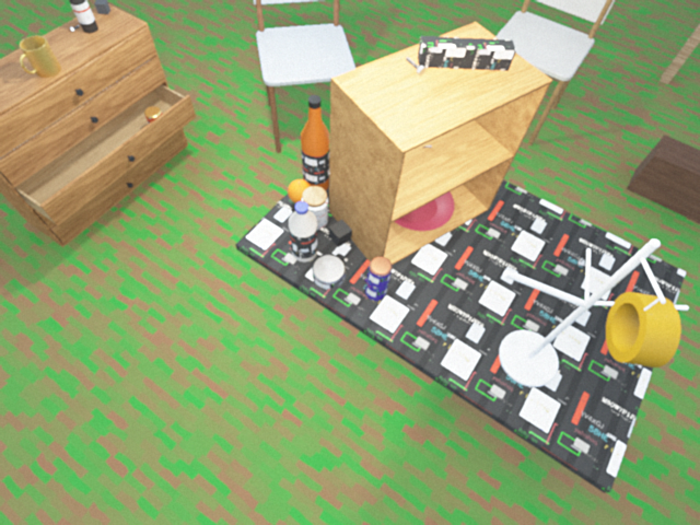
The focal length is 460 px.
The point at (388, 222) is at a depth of 101.1 centimetres.
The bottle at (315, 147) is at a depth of 117.1 centimetres.
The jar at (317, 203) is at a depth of 116.8 centimetres.
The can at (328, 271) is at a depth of 115.4 centimetres.
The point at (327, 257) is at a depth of 117.5 centimetres.
